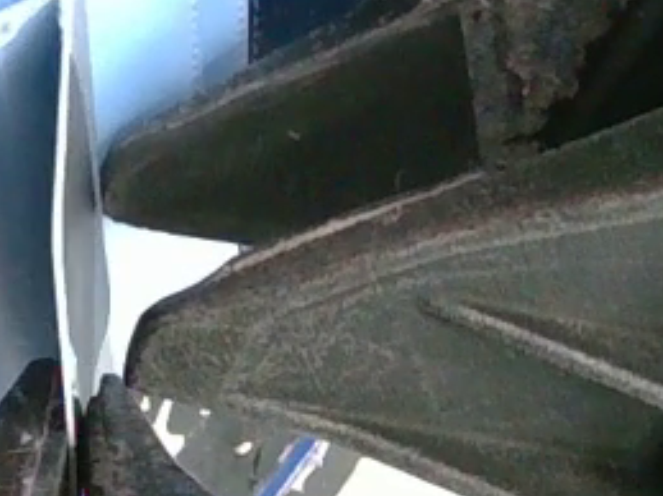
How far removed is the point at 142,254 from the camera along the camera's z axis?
17.6cm

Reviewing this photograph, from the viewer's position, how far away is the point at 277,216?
17.0 cm

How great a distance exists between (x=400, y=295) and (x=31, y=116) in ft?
0.17

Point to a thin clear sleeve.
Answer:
(78, 180)

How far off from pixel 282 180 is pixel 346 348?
39 mm

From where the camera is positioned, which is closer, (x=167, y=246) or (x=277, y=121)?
(x=277, y=121)

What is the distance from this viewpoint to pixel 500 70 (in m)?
0.17

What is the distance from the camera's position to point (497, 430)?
0.15 m

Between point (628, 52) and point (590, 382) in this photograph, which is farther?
point (628, 52)

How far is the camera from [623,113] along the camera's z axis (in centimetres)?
17.4

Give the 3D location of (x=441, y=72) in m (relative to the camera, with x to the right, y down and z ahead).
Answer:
(0.015, -0.025, 0.162)

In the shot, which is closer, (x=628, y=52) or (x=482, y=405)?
(x=482, y=405)

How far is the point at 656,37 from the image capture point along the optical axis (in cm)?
16.8

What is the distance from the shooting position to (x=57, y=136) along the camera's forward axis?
14.3 centimetres

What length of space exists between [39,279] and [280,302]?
0.142ft

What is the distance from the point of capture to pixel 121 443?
109 millimetres

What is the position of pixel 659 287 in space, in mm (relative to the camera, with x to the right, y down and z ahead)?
(37, 5, 139)
